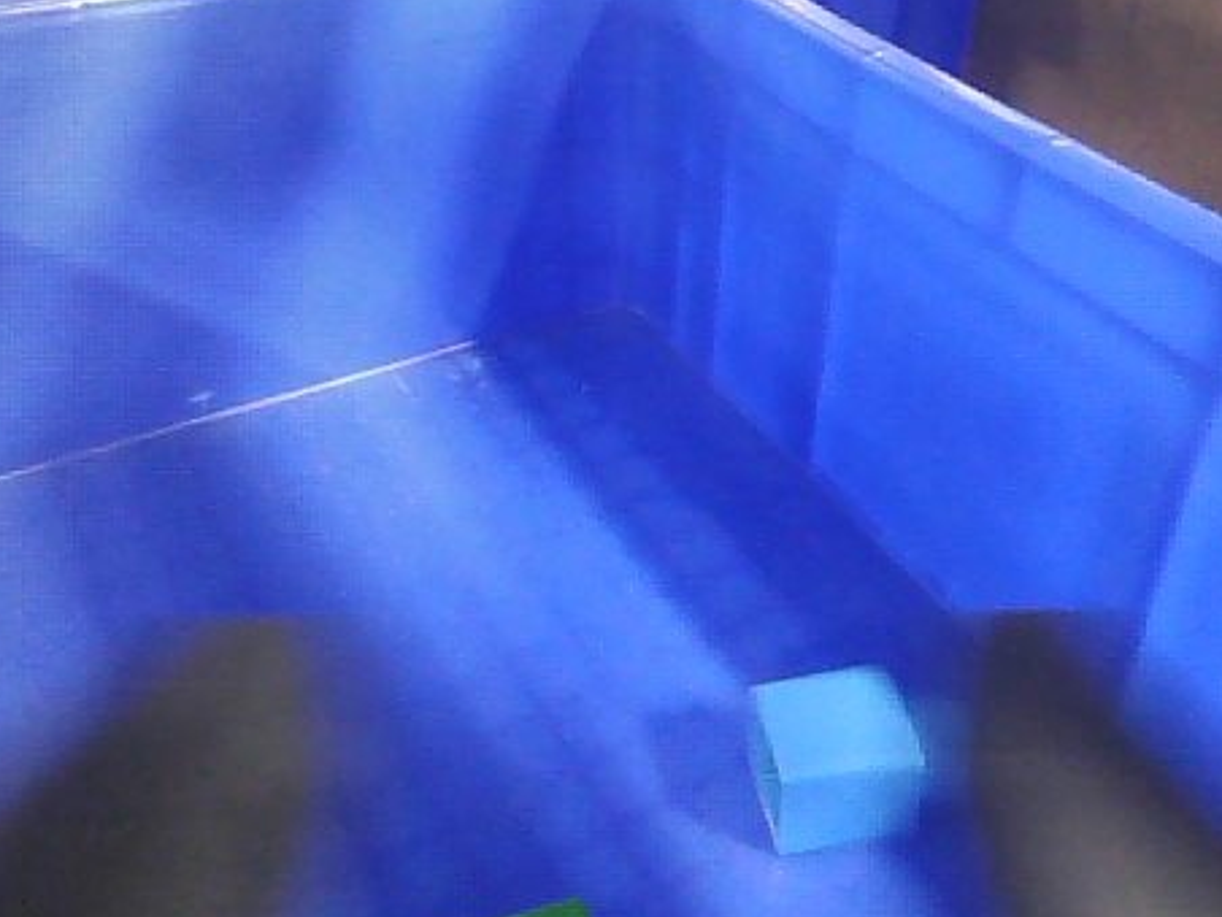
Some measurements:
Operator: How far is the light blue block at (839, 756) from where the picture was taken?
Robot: 33.0 centimeters
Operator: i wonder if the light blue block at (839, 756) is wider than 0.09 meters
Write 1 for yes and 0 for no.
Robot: 0
